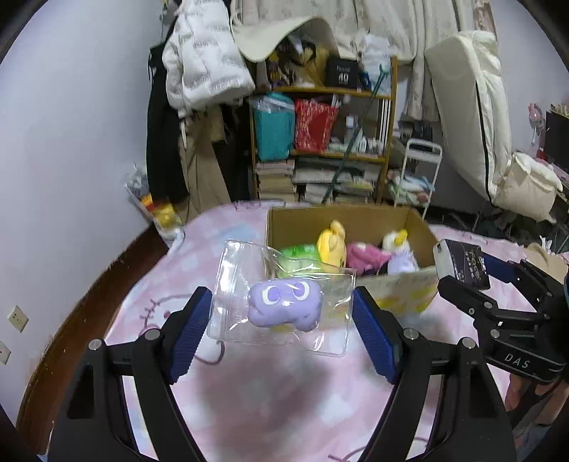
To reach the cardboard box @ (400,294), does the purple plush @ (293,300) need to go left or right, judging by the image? right
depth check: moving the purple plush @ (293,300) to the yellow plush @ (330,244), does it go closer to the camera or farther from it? farther
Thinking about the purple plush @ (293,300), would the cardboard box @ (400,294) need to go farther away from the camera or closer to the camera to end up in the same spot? closer
